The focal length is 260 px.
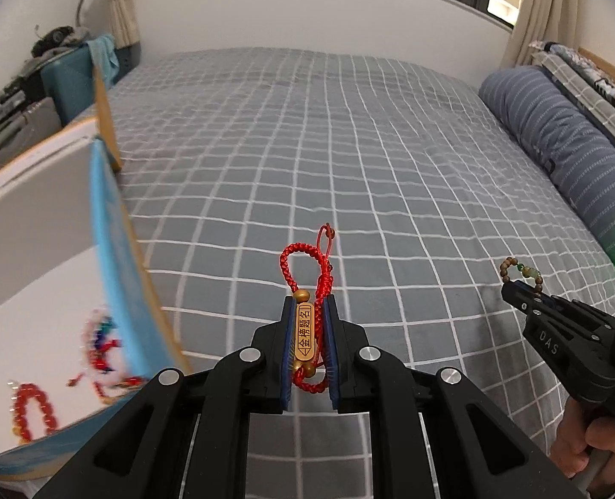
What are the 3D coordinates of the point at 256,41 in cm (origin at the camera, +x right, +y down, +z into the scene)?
(-20.5, -83.5, 79.6)

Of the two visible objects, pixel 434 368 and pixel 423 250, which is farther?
pixel 423 250

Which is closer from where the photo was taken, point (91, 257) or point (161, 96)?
point (91, 257)

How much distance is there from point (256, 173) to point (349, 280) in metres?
0.201

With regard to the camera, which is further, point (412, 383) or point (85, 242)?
point (85, 242)

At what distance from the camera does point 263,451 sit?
144mm

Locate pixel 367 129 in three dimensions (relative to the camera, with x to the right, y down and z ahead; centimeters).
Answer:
(12.3, -24.7, 49.2)

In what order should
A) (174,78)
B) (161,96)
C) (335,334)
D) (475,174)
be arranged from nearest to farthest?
(335,334)
(475,174)
(161,96)
(174,78)

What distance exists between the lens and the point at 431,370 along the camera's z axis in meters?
0.188

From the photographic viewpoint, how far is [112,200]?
16.2 centimetres

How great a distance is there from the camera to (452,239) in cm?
29.1

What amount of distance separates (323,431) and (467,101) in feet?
3.479

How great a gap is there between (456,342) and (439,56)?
1158 mm

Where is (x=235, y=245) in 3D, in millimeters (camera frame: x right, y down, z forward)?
(-72, -4, 256)

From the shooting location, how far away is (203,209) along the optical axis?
11.27 inches

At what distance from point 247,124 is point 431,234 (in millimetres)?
392

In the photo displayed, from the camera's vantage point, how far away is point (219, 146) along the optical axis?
1.305 ft

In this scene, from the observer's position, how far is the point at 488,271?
261 millimetres

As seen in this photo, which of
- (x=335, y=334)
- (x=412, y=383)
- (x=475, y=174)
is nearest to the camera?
(x=412, y=383)

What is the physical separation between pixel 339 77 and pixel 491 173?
55.1cm

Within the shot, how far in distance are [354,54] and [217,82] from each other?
1.884 feet

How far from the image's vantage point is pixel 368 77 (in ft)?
2.352

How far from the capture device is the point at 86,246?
8.88 inches
